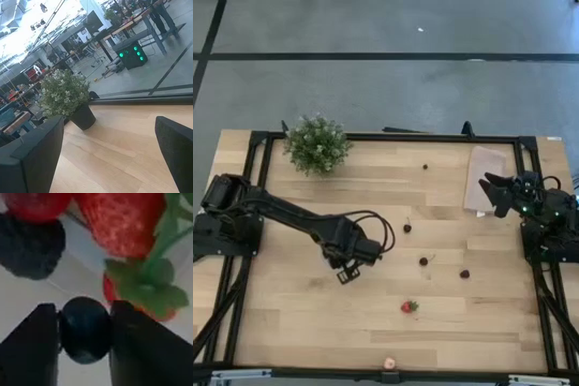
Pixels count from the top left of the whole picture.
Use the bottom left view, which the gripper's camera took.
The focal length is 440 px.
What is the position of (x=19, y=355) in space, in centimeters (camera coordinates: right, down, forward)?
(-1.4, 1.1, 7.5)

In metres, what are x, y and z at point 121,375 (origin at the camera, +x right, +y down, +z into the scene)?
(0.005, 0.017, 0.092)

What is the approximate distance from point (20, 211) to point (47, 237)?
12 mm

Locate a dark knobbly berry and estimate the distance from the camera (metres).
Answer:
[24,246], 0.132 metres

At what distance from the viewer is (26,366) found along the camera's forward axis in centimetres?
7.2

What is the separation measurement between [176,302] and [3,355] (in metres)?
0.09

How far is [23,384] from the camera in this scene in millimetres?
66

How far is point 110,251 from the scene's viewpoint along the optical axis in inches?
5.14

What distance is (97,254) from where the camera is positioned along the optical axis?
0.498ft

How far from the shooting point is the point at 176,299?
0.15 metres

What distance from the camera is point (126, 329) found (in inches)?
3.54

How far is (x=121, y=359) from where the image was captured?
0.300 feet

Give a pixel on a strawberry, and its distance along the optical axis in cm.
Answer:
(128,201), 12.1 cm

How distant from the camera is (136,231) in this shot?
0.407 feet
